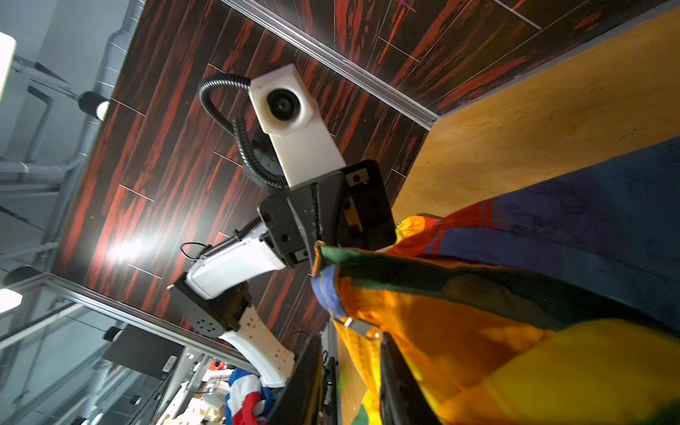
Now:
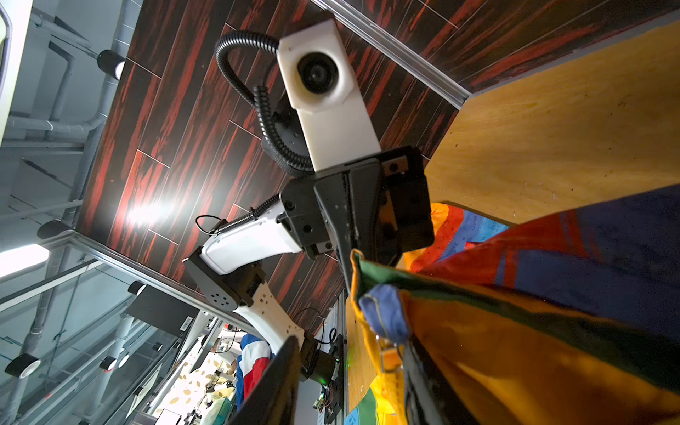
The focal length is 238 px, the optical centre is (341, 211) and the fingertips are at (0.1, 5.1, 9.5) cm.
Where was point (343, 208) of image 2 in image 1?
[310, 212]
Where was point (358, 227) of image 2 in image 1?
[322, 224]
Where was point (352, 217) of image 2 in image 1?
[318, 218]
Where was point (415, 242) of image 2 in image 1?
[380, 242]
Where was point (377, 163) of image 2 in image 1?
[340, 174]
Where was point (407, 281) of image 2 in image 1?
[358, 258]
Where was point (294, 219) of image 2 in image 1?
[272, 230]
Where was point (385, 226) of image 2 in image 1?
[352, 228]
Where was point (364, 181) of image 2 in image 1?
[329, 189]
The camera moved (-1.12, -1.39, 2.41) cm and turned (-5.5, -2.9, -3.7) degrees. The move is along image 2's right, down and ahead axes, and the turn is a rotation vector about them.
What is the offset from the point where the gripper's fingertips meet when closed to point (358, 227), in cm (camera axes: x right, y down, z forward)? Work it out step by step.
Same point in image 1: (322, 224)
Lens distortion: small
Corrected for the turn = (322, 224) rotated by (5.5, 2.9, 3.7) degrees = (334, 200)
Parallax in y = 200 - 227 = -27 px
Pixels from centre = 200 - 211 = -11 px
Depth = (focal length · move down - pixels from centre · move ahead) / parallax = (238 · (-1.39) - (-11) · 2.41) / (-27) = (-330.82 - (-26.51)) / (-27) = -304.31 / (-27) = 11.3 cm
Right of the camera = (x - centre x) · depth / focal length = (358 - 341) · 11.3 / 238 = 0.8 cm
Down from the camera = (y - centre y) · depth / focal length = (227 - 211) · 11.3 / 238 = 0.8 cm
From the fingertips = (right, down, depth) - fingertips = (0.8, 0.8, 11.3) - (0.1, 5.1, 9.5) = (0.7, -4.3, 1.8) cm
Between the fingers? no
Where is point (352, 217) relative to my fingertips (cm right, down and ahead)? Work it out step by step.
Same point in image 1: (318, 218)
Lens distortion: small
Corrected for the turn = (318, 218) rotated by (5.5, 2.9, 3.7) degrees = (330, 194)
Parallax in y = 194 - 217 = -23 px
Pixels from centre = 194 - 211 = -17 px
Depth = (focal length · move down - pixels from centre · move ahead) / parallax = (238 · (-1.39) - (-17) · 2.41) / (-23) = (-330.82 - (-40.97)) / (-23) = -289.85 / (-23) = 12.6 cm
Right of the camera = (x - centre x) · depth / focal length = (352 - 341) · 12.6 / 238 = 0.6 cm
Down from the camera = (y - centre y) · depth / focal length = (217 - 211) · 12.6 / 238 = 0.3 cm
From the fingertips = (right, down, depth) - fingertips = (0.6, 0.3, 12.6) - (0.1, 5.1, 9.5) = (0.5, -4.8, 3.1) cm
Between the fingers? no
